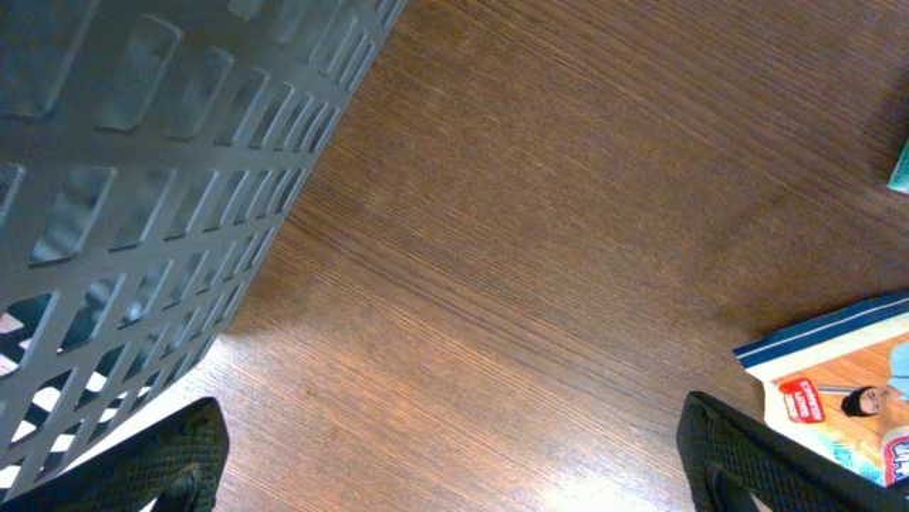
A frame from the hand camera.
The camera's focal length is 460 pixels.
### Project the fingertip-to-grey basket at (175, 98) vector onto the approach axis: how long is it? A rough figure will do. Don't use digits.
Five centimetres.

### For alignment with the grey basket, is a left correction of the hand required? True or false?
True.

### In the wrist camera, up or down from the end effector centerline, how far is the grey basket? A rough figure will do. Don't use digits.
Six centimetres up.

